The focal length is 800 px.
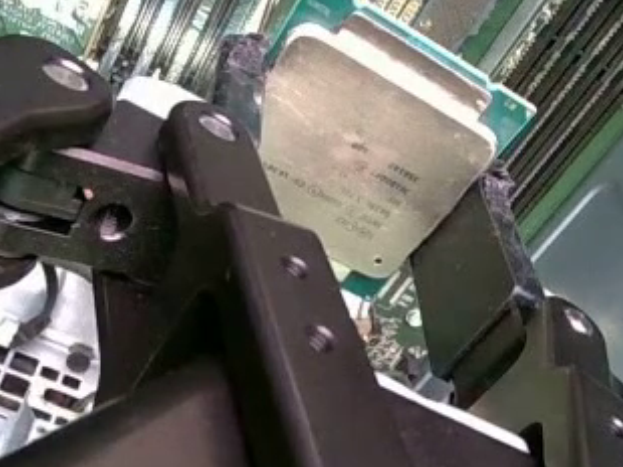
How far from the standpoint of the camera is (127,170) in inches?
4.16

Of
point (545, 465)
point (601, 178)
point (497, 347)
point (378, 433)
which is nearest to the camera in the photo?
point (378, 433)

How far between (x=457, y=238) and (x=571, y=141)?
139 mm

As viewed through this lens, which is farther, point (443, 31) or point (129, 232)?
point (443, 31)

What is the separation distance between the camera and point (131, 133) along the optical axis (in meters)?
0.114

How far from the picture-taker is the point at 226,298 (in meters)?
0.087

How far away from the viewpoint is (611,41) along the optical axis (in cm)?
25.6

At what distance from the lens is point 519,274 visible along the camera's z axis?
0.136 metres

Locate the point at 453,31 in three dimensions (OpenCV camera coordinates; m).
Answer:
(0.044, -0.063, 0.254)

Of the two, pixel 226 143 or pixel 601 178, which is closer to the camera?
pixel 226 143

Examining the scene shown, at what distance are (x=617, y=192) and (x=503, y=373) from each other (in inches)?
6.33

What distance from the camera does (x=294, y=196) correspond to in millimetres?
154

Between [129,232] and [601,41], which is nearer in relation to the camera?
[129,232]

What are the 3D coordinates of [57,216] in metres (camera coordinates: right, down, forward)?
(-0.033, -0.002, 0.104)

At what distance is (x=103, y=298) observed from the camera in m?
0.109

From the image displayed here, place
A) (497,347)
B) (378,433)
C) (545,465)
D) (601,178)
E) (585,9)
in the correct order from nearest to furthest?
(378,433)
(545,465)
(497,347)
(585,9)
(601,178)

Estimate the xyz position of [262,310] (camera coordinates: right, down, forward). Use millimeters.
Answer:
(-5, 8, 81)

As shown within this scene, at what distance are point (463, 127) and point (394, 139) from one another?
0.012 m

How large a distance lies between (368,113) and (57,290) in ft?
0.739

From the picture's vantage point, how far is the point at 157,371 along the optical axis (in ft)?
0.320

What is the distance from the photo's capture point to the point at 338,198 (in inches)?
6.05
